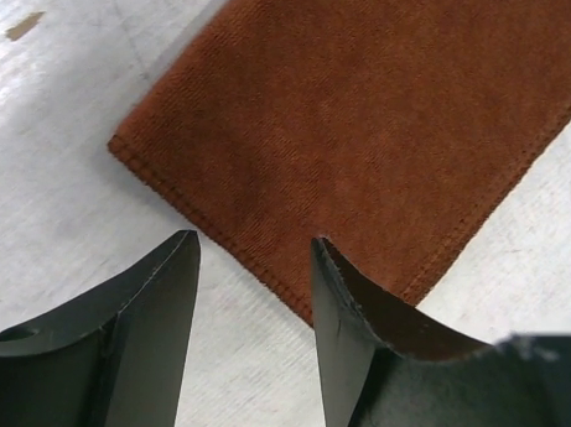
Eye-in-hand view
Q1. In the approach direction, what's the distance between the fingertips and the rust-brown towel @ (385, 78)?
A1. 7 cm.

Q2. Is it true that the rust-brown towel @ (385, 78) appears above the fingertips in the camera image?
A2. Yes.

